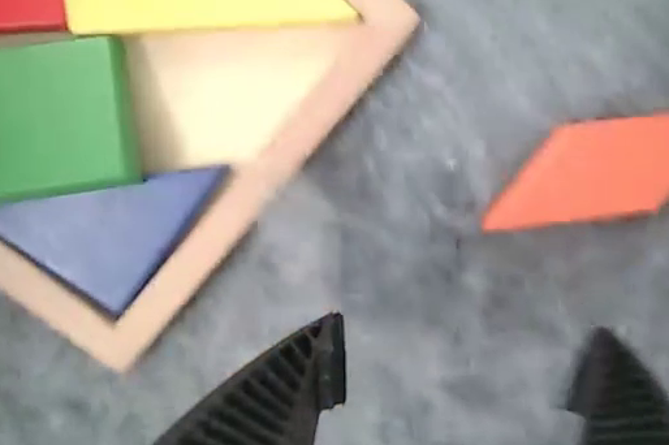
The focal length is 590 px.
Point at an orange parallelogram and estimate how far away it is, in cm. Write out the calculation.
Pixel: (612, 165)
Edges: (604, 118), (616, 217)
Size in pixels = √((616 − 604)² + (217 − 118)²) = 100 px
Actual size ≈ 2.7 cm
Depth = focal length × actual size ÷ size in pixels = 590 × 2.7 ÷ 100 = 15.9 cm
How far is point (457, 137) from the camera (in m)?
0.160
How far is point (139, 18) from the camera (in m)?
0.141
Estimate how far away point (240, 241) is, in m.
0.162
